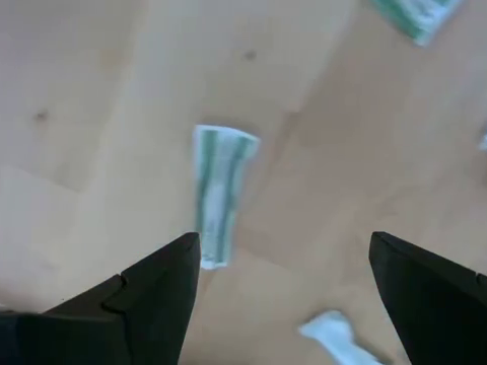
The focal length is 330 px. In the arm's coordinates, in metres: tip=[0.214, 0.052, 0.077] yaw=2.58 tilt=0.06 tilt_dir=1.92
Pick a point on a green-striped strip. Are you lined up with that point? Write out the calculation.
Green-striped strip: at (218, 193)
Going straight down, the gripper lands at: (264, 165)
Offset right in the picture ~ -0.027 m
Offset up in the picture ~ -0.016 m
Picture right, in the arm's axes = (cos(yaw), sin(yaw)) = (cos(2.58), sin(2.58)) = (-0.846, 0.533)
Picture up, in the arm's axes = (-sin(yaw), cos(yaw)) = (-0.533, -0.846)
Move = offset right * picture right + offset up * picture up = -0.027 * (-0.846, 0.533) + (-0.016) * (-0.533, -0.846) = (0.031, -0.001) m
Target = tip + move = (0.214, 0.052) + (0.031, -0.001) = (0.245, 0.051) m
Length of the move = sqrt(0.031**2 + (-0.001)**2) = 0.031 m
Lined up (within 0.02 m)? 0.031 >= 0.02, so no
